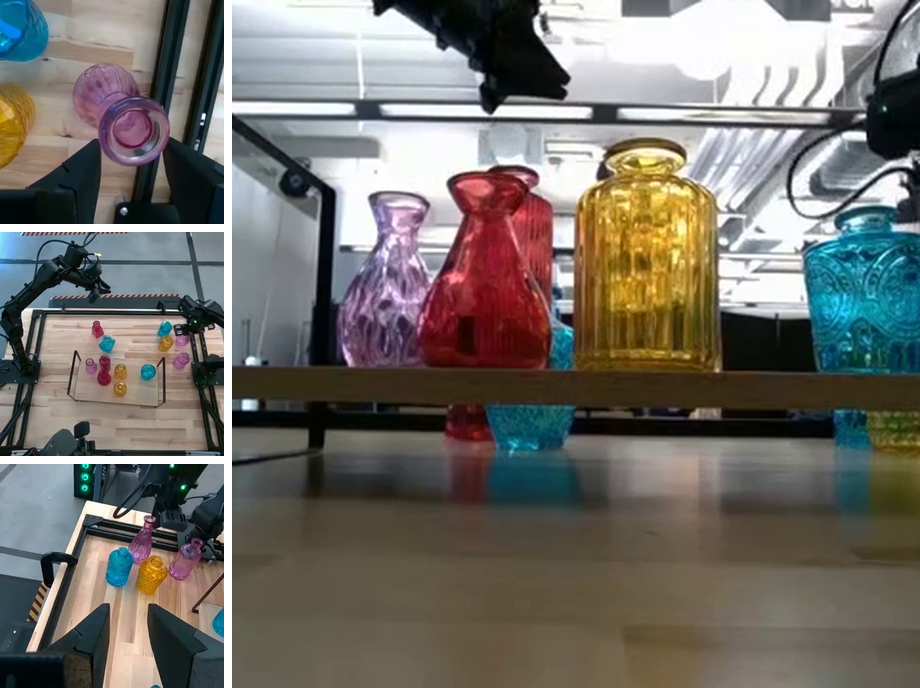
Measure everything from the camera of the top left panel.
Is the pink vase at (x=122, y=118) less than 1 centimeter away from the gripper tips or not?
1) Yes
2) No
2
